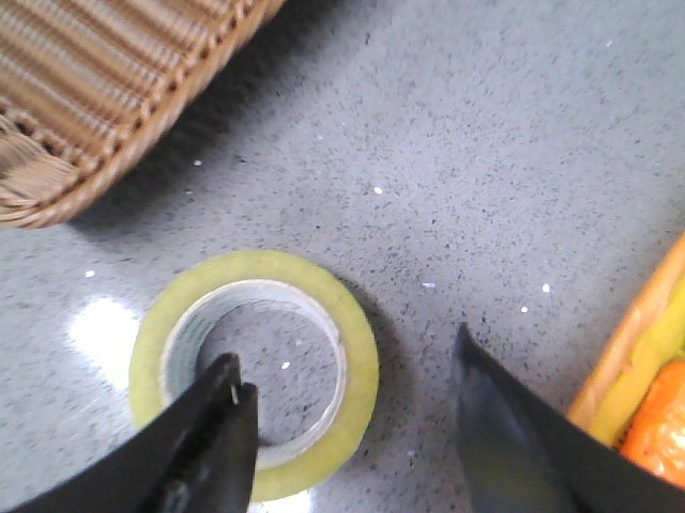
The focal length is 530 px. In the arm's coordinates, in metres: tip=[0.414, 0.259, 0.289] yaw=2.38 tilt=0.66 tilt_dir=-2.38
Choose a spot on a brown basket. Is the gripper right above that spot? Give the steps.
Brown basket: at (101, 74)
Going straight down, the gripper lands at: (342, 397)
Gap right in the image ≈ -0.132 m
Gap up in the image ≈ 0.179 m
Image right, in the arm's axes = (cos(yaw), sin(yaw)) = (cos(2.38), sin(2.38)) = (-0.724, 0.690)
Image up, in the arm's axes = (-sin(yaw), cos(yaw)) = (-0.690, -0.724)
Move = gap right × image right + gap up × image up = -0.132 × (-0.724, 0.690) + 0.179 × (-0.690, -0.724) = (-0.028, -0.221) m
New position = tip + move = (0.414, 0.259) + (-0.028, -0.221) = (0.386, 0.038) m
Length of the move = √((-0.028)² + (-0.221)²) = 0.223 m
Lined up (within 0.02 m)? 0.223 ≥ 0.02, so no
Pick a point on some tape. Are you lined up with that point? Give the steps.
Tape: at (239, 278)
Going straight down, the gripper lands at: (342, 397)
Gap right in the image ≈ -0.047 m
Gap up in the image ≈ 0.053 m
Image right, in the arm's axes = (cos(yaw), sin(yaw)) = (cos(2.38), sin(2.38)) = (-0.724, 0.690)
Image up, in the arm's axes = (-sin(yaw), cos(yaw)) = (-0.690, -0.724)
Move = gap right × image right + gap up × image up = -0.047 × (-0.724, 0.690) + 0.053 × (-0.690, -0.724) = (-0.003, -0.071) m
New position = tip + move = (0.414, 0.259) + (-0.003, -0.071) = (0.411, 0.188) m
Length of the move = √((-0.003)² + (-0.071)²) = 0.071 m
Lined up (within 0.02 m)? 0.071 ≥ 0.02, so no
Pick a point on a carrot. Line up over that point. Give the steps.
Carrot: at (655, 440)
Going straight down, the gripper lands at: (342, 397)
Gap right in the image ≈ 0.142 m
Gap up in the image ≈ -0.021 m
Image right, in the arm's axes = (cos(yaw), sin(yaw)) = (cos(2.38), sin(2.38)) = (-0.724, 0.690)
Image up, in the arm's axes = (-sin(yaw), cos(yaw)) = (-0.690, -0.724)
Move = gap right × image right + gap up × image up = 0.142 × (-0.724, 0.690) + (-0.021) × (-0.690, -0.724) = (-0.088, 0.113) m
New position = tip + move = (0.414, 0.259) + (-0.088, 0.113) = (0.326, 0.372) m
Length of the move = √((-0.088)² + 0.113²) = 0.143 m
Already lined up (within 0.02 m)? 0.143 ≥ 0.02, so no
